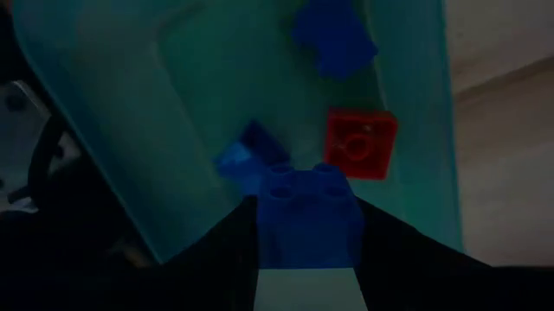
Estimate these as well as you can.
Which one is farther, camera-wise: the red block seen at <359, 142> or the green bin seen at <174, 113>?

the green bin

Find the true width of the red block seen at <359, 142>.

3.4 cm

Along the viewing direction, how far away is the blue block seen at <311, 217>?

7.9 cm

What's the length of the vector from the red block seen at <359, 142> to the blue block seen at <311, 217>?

7.5 cm

